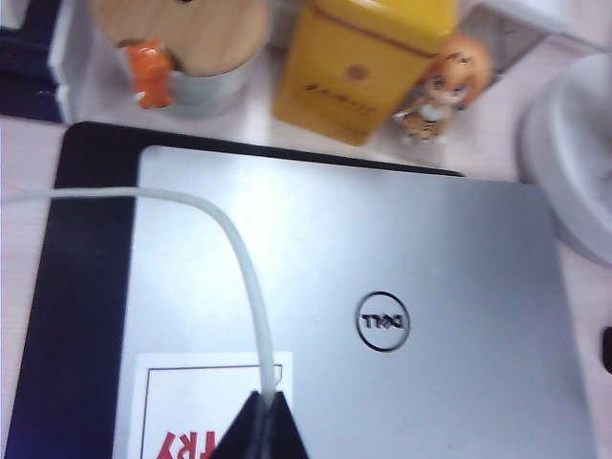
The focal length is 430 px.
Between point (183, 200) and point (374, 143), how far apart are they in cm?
16.8

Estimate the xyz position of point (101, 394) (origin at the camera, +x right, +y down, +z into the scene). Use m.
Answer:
(-0.121, 0.096, 0.253)

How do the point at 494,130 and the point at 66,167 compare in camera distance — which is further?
the point at 494,130

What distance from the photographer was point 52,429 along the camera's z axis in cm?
24.1

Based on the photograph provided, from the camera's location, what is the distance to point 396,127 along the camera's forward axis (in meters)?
0.376

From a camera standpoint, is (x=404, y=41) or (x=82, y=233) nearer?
(x=404, y=41)

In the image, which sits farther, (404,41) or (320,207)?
(320,207)

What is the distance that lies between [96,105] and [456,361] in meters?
0.308

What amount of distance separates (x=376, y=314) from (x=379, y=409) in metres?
0.060

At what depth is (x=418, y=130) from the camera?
346mm

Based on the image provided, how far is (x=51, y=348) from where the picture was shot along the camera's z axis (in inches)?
9.96

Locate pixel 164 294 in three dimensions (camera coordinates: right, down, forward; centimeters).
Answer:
(-8.8, 3.9, 26.1)

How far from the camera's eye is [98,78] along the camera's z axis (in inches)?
12.28

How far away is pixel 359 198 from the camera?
1.043 feet

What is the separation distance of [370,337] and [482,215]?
0.139 m

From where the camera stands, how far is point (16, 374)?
0.812 ft

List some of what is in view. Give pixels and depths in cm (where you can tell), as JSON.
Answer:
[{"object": "silver laptop", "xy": [382, 240], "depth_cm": 31.4}, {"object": "thin glossy cable", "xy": [244, 258]}]

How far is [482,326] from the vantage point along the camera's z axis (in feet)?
1.040
